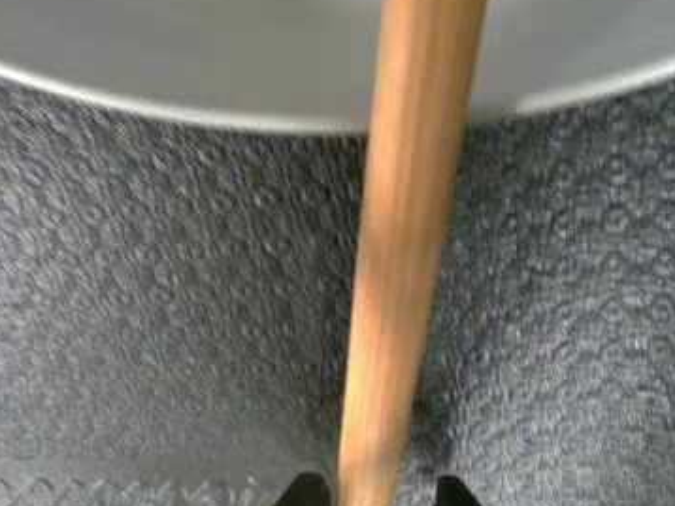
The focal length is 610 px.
(1) How far apart sideways are the gripper tips and the plate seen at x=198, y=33, and in what direction?
Solution: left: 1.9 centimeters
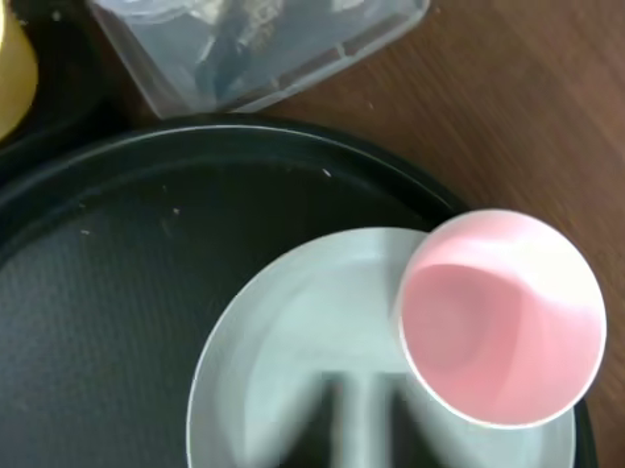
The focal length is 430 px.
(2) How far apart sideways are the gripper tips and the shallow black tray seen at x=102, y=259, and in what direction?
(a) right: 14.1 centimeters
(b) left: 14.1 centimeters
Solution: (b)
